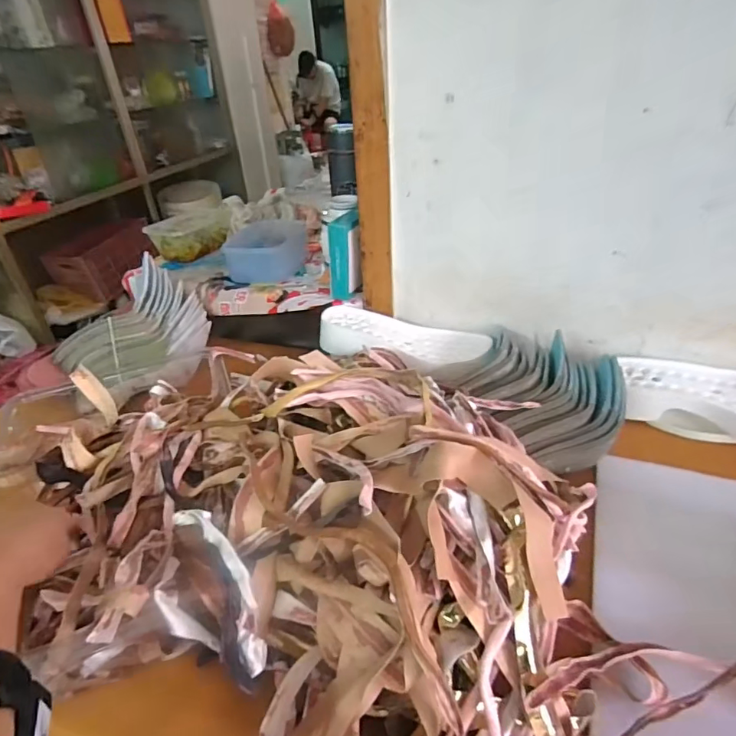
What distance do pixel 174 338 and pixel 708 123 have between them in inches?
28.47

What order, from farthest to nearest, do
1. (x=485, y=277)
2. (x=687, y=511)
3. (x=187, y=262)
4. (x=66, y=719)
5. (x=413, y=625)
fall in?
(x=187, y=262) → (x=485, y=277) → (x=687, y=511) → (x=66, y=719) → (x=413, y=625)

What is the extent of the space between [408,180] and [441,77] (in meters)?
0.12

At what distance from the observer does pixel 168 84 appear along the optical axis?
2.42 meters

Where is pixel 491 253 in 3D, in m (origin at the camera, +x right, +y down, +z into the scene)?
(0.168, -0.156, 0.678)

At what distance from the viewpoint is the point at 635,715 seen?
0.34m

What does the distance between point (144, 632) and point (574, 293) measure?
0.62 meters

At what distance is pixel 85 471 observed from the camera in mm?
532

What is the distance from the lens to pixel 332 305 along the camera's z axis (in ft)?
2.46

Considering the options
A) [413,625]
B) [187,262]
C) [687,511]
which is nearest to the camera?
[413,625]

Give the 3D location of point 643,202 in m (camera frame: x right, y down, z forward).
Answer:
(0.313, -0.188, 0.572)

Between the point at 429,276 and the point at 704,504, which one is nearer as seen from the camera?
the point at 704,504

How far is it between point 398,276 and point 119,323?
439mm

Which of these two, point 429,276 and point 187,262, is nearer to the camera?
point 429,276

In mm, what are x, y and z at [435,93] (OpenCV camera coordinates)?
(80, -327, 599)

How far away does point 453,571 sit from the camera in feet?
1.11

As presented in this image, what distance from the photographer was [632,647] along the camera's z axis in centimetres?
37.5

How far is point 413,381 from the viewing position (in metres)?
0.51

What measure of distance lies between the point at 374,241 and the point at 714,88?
16.08 inches

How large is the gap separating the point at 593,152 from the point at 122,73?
242.7cm

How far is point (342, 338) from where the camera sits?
71.8 cm

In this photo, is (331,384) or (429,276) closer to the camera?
(331,384)

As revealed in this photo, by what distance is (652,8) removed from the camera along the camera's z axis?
0.50 m
